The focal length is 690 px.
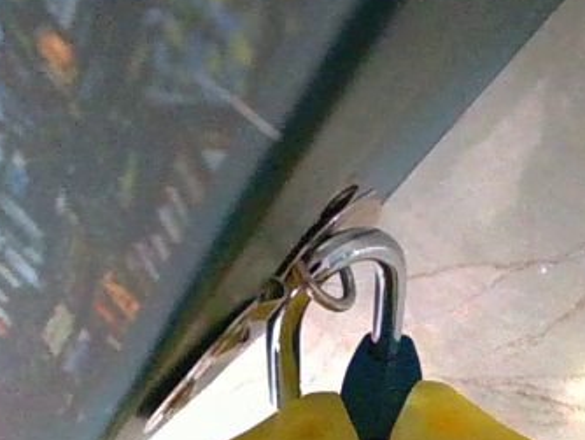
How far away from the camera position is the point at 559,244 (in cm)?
11.2

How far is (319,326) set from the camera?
0.165 m

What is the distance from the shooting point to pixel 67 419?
0.292 ft

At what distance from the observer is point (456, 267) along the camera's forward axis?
129mm

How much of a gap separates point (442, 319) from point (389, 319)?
1.54 inches

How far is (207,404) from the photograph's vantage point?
0.219m

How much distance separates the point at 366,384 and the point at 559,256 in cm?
4.3

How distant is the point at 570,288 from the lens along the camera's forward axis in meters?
0.114

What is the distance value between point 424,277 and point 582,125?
0.156 feet

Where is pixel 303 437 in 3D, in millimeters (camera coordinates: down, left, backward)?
(24, -1, -79)

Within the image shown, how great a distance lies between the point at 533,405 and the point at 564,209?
0.046 meters

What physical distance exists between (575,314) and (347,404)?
5.2cm

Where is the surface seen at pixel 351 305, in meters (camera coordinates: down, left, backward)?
(0.019, -0.013, -0.152)

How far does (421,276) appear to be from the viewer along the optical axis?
13.5 cm

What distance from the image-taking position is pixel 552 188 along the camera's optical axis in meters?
0.107

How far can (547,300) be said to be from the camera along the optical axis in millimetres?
119

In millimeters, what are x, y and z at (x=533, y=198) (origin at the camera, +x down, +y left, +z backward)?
(-3, -40, -111)
